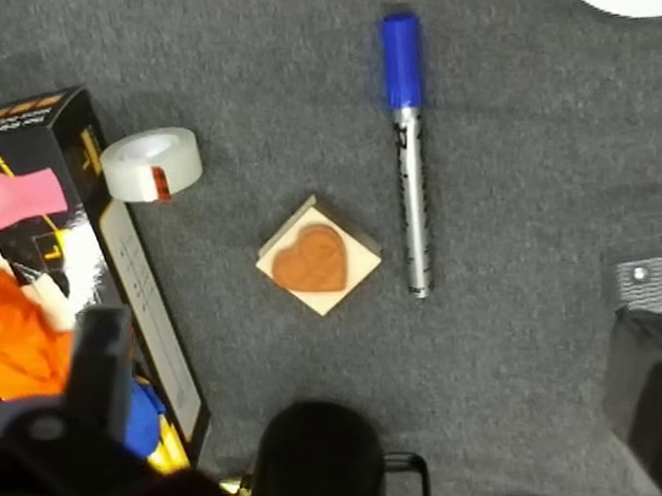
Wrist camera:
The estimated depth of the heart @ (316, 257) from the camera is 516 mm.
Of the spot at (15, 446) and the spot at (300, 382), the camera is farther from the spot at (300, 382).
From the heart @ (316, 257) to the spot at (151, 72) it is 140 mm.
Along the camera's viewing axis, the spot at (200, 318) is 567 mm out.
Looking through the camera, the spot at (245, 352) is about 578 mm away.
The spot at (151, 72) sits 485 mm from the camera.
As far as I can tell, the spot at (529, 250) is 523 mm from the camera.
